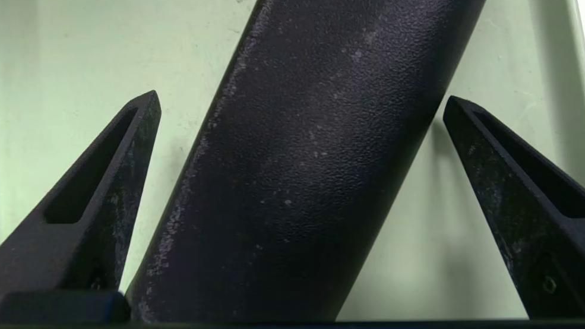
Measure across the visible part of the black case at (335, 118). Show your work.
True size ≈ 6.6 cm
Edges: (226, 72), (415, 153)
Size in the image = sqrt((415 - 226)^2 + (153 - 72)^2) = 206 px
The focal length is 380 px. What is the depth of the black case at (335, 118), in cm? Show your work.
Distance = focal length * true size / size in the image = 380 * 6.6 / 206 = 12.2 cm
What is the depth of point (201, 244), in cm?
12.5
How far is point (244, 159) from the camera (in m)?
0.121
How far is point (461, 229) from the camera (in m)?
0.134
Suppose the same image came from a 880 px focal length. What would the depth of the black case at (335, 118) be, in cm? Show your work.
Distance = focal length * true size / size in the image = 880 * 6.6 / 206 = 28.2 cm
